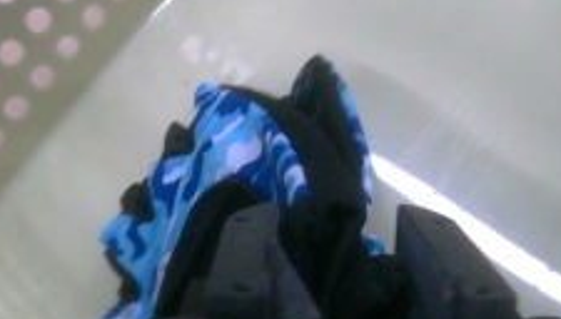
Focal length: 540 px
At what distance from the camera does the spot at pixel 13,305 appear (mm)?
approximately 199 mm
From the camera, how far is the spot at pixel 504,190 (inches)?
approximately 6.4 in
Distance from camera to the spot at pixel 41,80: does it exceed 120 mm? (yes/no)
yes
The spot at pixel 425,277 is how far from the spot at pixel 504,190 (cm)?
approximately 9.0 cm
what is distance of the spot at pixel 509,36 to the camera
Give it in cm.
approximately 18.1 cm
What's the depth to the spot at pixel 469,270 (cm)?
approximately 7.7 cm
